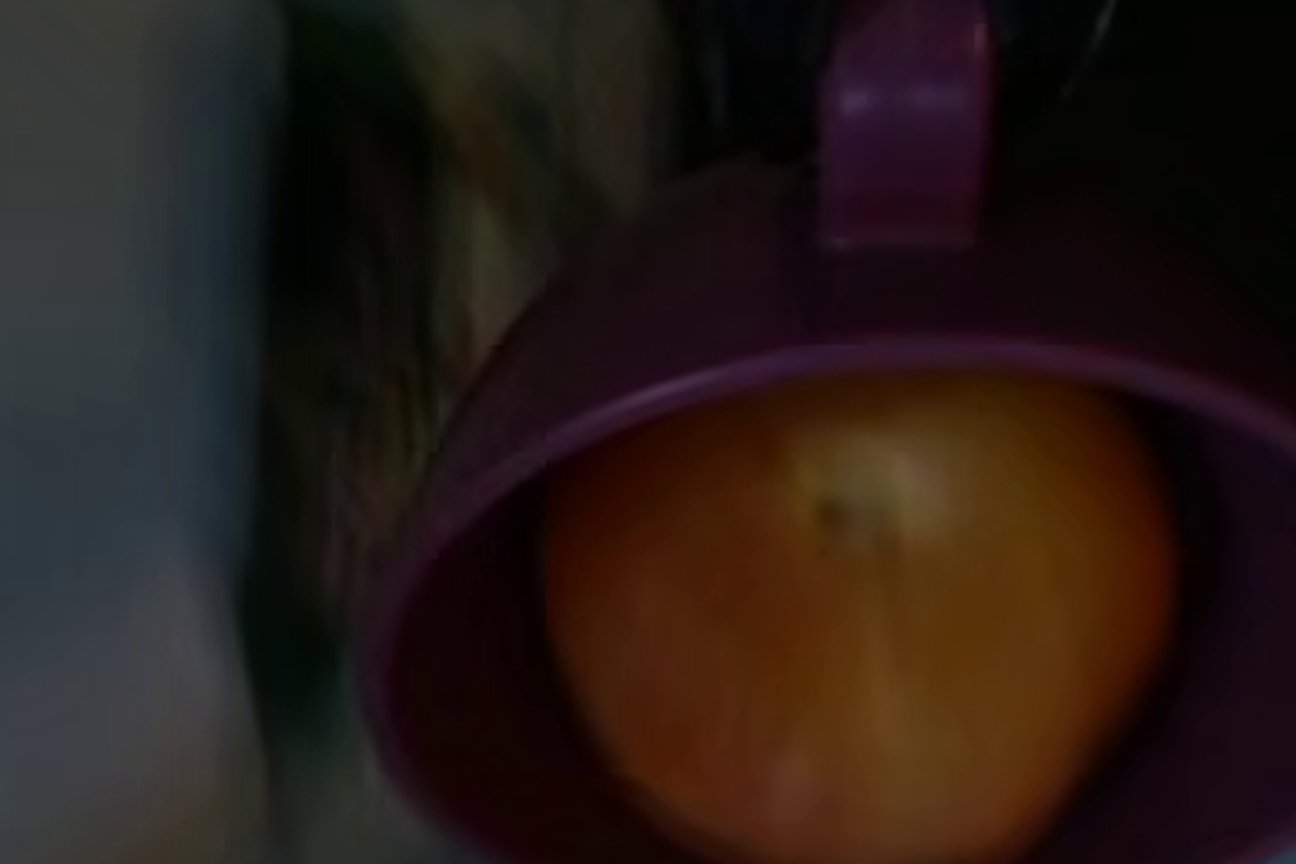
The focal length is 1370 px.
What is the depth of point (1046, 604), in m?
0.114
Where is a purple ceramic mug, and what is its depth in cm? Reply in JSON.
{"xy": [862, 242], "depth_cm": 9.2}
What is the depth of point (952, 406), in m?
0.110
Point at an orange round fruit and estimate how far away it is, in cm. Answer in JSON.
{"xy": [862, 611], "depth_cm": 11.2}
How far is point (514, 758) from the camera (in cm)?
12.9
